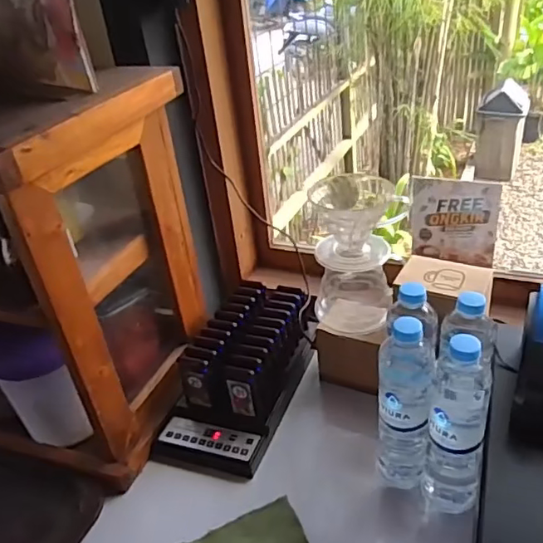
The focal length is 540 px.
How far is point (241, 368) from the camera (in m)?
0.741
